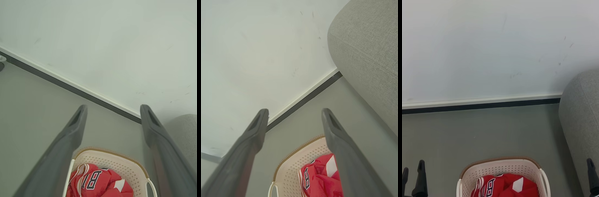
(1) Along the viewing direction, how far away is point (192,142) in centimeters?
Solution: 49.4 cm.
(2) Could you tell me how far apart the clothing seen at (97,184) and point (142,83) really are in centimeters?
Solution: 50.4 cm.
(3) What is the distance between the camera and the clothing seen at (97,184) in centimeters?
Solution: 42.0 cm.
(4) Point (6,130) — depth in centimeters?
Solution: 49.1 cm.
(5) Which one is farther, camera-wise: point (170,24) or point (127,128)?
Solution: Point (127,128).
